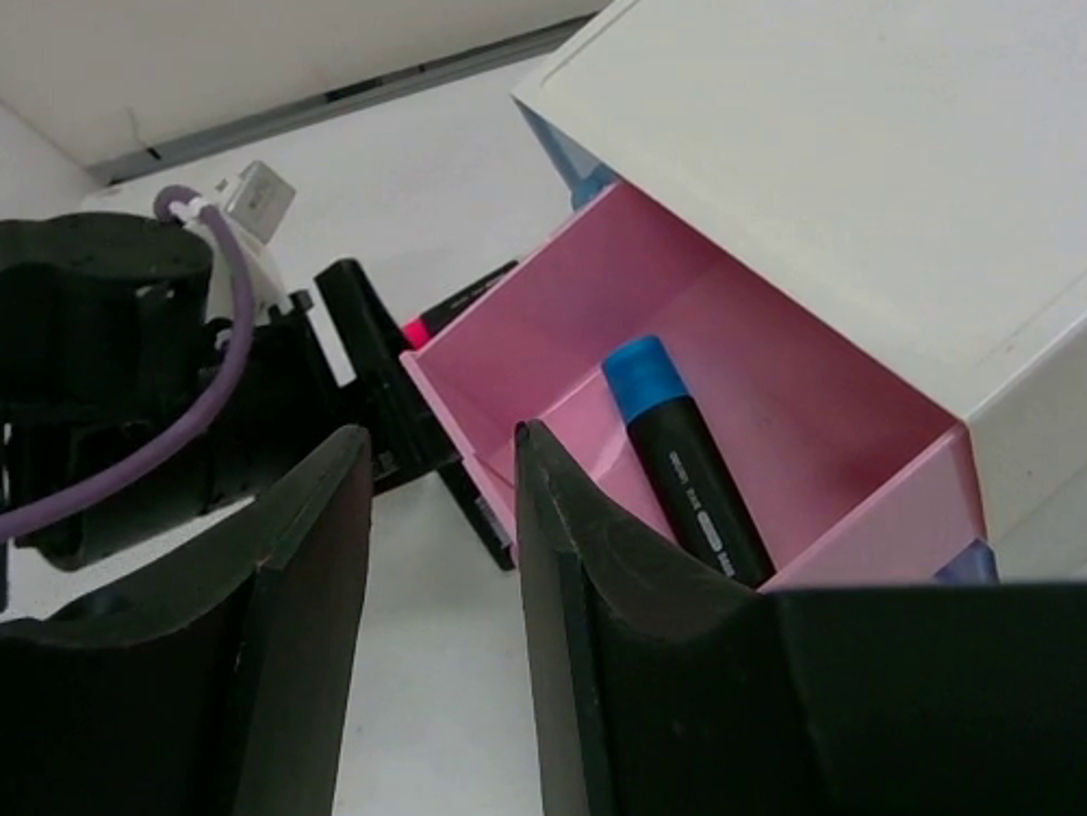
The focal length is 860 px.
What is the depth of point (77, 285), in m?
0.24
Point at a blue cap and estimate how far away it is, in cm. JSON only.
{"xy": [638, 372], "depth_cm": 32.1}
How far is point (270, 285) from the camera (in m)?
0.34
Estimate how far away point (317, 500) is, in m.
0.10
